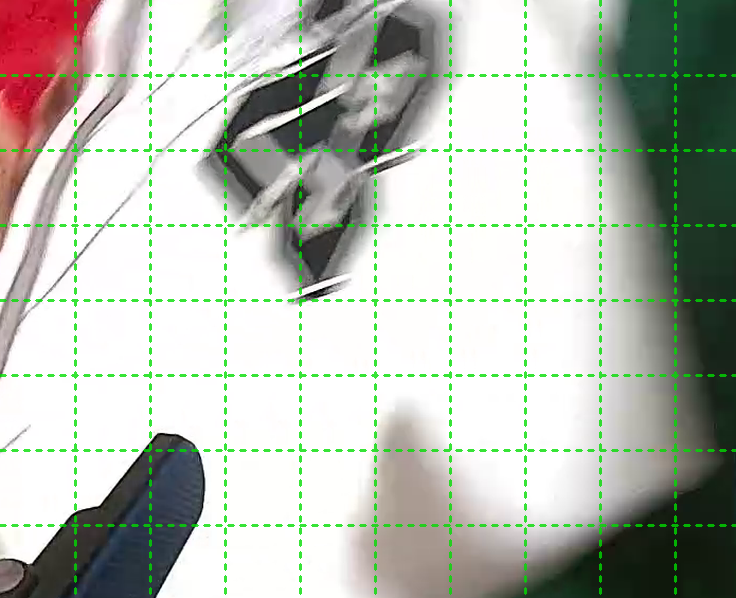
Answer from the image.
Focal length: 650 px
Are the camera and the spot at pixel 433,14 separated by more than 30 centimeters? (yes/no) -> no
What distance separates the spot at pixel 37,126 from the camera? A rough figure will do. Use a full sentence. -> Seen from the camera, the spot at pixel 37,126 lies at a depth of 33 centimeters.
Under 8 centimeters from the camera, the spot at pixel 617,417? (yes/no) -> no
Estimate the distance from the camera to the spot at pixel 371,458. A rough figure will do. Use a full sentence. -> The image puts the spot at pixel 371,458 at a depth of 20 centimeters.
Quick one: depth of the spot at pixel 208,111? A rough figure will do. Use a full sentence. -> The camera is separated from the spot at pixel 208,111 by 26 centimeters.
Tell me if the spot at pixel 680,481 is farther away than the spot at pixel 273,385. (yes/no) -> no
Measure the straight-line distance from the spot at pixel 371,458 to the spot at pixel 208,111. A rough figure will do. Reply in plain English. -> Straight-line distance, the spot at pixel 371,458 to the spot at pixel 208,111: 16 centimeters.
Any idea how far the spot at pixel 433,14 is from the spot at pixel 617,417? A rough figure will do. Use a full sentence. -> The real-world distance between the spot at pixel 433,14 and the spot at pixel 617,417 is approximately 15 centimeters.
